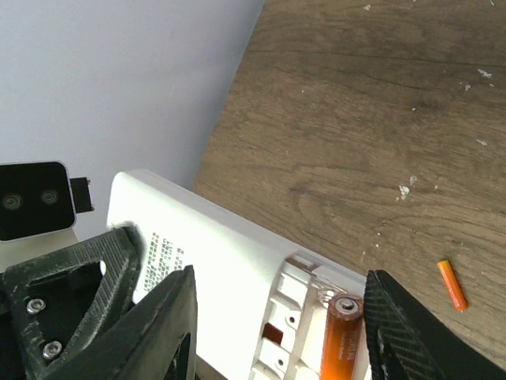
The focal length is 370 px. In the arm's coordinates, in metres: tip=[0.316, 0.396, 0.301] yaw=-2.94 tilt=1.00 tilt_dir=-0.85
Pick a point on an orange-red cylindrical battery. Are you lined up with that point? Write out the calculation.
Orange-red cylindrical battery: at (345, 308)
Spot straight below the gripper: (327, 294)
Error right in the picture ≈ 0.007 m
Error up in the picture ≈ -0.004 m
Picture right, in the arm's axes = (cos(yaw), sin(yaw)) = (cos(-2.94), sin(-2.94)) = (-0.980, -0.200)
Picture up, in the arm's axes = (-sin(yaw), cos(yaw)) = (0.200, -0.980)
Move = error right × picture right + error up × picture up = 0.007 × (-0.980, -0.200) + (-0.004) × (0.200, -0.980) = (-0.008, 0.003) m
Goal = tip + move = (0.316, 0.396) + (-0.008, 0.003) = (0.308, 0.399) m
Length of the move = √((-0.008)² + 0.003²) = 0.009 m
Lined up (within 0.02 m)? 0.009 < 0.02, so yes
